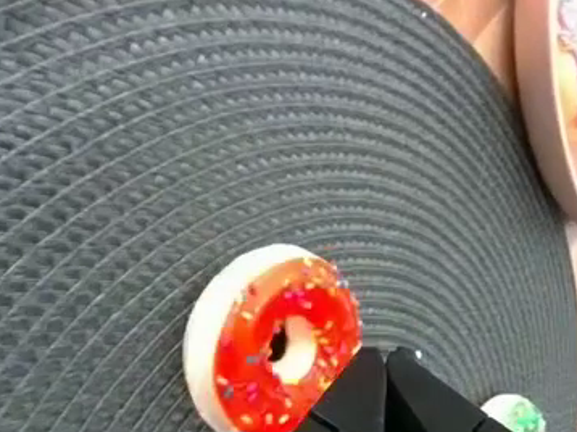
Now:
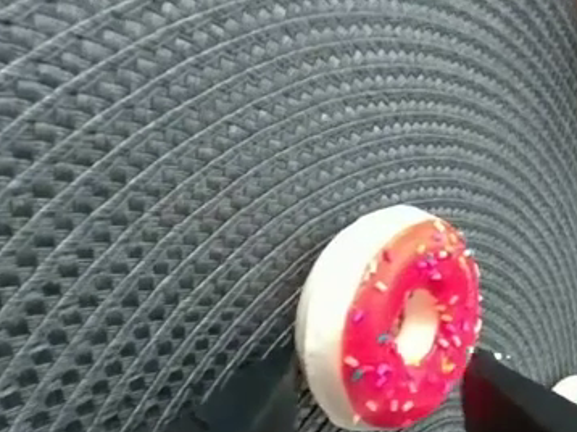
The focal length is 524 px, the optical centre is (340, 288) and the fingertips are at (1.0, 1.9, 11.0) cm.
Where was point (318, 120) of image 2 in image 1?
[234, 170]
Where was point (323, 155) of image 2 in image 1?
[239, 198]
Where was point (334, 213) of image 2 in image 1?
[251, 245]
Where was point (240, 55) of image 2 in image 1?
[164, 121]
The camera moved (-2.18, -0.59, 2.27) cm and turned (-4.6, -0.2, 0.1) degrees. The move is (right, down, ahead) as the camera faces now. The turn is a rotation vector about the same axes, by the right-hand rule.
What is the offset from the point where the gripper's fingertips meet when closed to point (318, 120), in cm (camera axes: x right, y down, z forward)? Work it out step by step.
Same point in image 1: (234, 170)
Lens distortion: small
Corrected for the turn = (234, 170) rotated by (4.6, 0.2, -0.1) degrees = (233, 125)
Shift in x = 233 − 318 = -85 px
Pixels from centre = 233 − 340 = -107 px
Depth = (focal length × move right − pixels from centre × move ahead) / shift = (524 × (-2.18) − (-107) × 2.27) / (-85) = (-1142.32 − (-242.89)) / (-85) = -899.43 / (-85) = 10.6 cm
Right of the camera = (x − centre x) × depth / focal length = (318 − 340) × 10.6 / 524 = -0.4 cm
Down from the camera = (y − centre y) × depth / focal length = (120 − 288) × 10.6 / 524 = -3.4 cm
Offset = (right, down, depth) − fingertips = (-0.4, -3.4, 10.6) − (1.0, 1.9, 11.0) = (-1.4, -5.3, -0.4) cm
Between the fingers? no
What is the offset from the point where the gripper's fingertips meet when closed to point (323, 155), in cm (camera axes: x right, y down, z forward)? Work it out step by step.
Same point in image 1: (239, 198)
Lens distortion: small
Corrected for the turn = (239, 198) rotated by (4.6, 0.2, -0.1) degrees = (239, 154)
Shift in x = 239 − 323 = -84 px
Pixels from centre = 239 − 340 = -101 px
Depth = (focal length × move right − pixels from centre × move ahead) / shift = (524 × (-2.18) − (-101) × 2.27) / (-84) = (-1142.32 − (-229.27)) / (-84) = -913.05 / (-84) = 10.9 cm
Right of the camera = (x − centre x) × depth / focal length = (323 − 340) × 10.9 / 524 = -0.4 cm
Down from the camera = (y − centre y) × depth / focal length = (155 − 288) × 10.9 / 524 = -2.8 cm
Offset = (right, down, depth) − fingertips = (-0.4, -2.8, 10.9) − (1.0, 1.9, 11.0) = (-1.4, -4.7, -0.1) cm
Between the fingers? no
